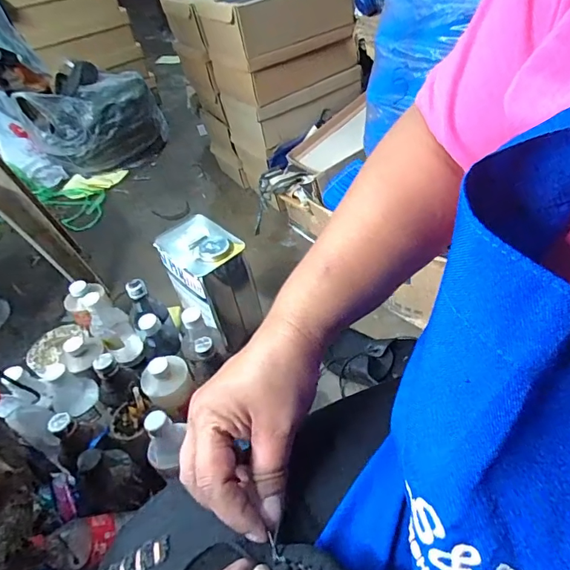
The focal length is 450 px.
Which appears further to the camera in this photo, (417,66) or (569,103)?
(417,66)

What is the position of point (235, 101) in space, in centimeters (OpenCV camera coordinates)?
(-11.7, -43.8, 104.5)

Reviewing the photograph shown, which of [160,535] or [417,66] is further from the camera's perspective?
[417,66]

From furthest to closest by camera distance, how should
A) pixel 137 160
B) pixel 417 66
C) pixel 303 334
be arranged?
pixel 137 160 → pixel 417 66 → pixel 303 334

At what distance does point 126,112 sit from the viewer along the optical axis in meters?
1.416

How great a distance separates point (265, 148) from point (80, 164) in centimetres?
70.0

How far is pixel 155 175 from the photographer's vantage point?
1443 mm

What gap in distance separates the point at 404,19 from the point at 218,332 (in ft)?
1.989

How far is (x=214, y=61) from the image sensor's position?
1.005m

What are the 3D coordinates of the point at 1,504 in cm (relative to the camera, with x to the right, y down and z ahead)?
(-27.2, 21.0, 47.9)

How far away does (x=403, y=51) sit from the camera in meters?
0.687

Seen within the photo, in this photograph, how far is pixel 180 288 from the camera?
0.851 m

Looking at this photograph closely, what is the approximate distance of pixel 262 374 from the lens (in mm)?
280

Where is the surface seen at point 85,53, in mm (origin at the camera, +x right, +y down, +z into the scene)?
(-652, -763, 1477)

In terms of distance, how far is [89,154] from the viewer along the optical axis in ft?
4.614

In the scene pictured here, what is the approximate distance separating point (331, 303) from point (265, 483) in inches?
4.43

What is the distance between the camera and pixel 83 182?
1428 mm

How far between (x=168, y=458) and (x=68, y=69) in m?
1.392

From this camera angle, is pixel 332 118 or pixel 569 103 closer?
pixel 569 103

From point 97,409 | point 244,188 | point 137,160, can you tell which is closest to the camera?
point 97,409

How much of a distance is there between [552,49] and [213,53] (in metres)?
0.964

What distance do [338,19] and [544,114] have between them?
96.9 centimetres

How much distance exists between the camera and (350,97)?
1098 millimetres
